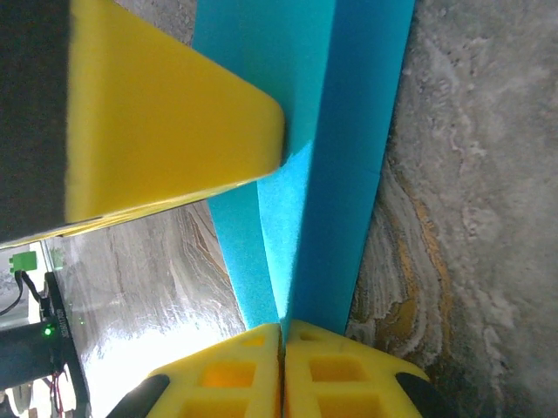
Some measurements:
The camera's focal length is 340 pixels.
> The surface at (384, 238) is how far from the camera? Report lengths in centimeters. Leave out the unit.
7.7
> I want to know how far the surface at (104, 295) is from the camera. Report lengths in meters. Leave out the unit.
0.260
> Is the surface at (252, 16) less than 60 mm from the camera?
No
